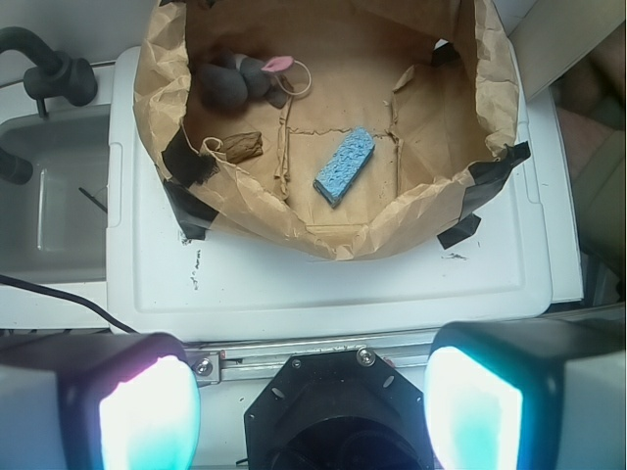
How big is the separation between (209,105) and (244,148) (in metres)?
0.057

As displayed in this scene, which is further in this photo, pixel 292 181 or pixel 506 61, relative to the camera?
pixel 292 181

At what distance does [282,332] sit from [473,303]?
17.3cm

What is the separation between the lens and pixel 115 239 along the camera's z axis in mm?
297

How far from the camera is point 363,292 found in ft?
0.941

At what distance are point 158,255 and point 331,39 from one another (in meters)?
0.251

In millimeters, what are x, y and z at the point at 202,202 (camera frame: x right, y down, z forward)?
(-57, -22, 191)

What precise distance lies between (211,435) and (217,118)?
0.287 metres

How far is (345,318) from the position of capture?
0.934ft

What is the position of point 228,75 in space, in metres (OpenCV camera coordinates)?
(-0.057, -0.135, 0.262)

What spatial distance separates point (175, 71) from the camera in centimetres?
19.5

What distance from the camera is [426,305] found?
0.934ft

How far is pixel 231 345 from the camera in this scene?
285 mm

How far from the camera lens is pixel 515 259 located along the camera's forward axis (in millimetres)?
288

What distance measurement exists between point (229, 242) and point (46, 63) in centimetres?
25.9

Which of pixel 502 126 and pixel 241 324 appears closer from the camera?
pixel 502 126

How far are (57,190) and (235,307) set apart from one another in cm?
30.7

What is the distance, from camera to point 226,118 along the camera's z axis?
0.981ft

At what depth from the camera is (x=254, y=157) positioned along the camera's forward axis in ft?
0.970

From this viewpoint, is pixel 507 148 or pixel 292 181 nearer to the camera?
pixel 507 148

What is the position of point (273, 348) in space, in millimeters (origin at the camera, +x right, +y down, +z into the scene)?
(-21, 95, 282)
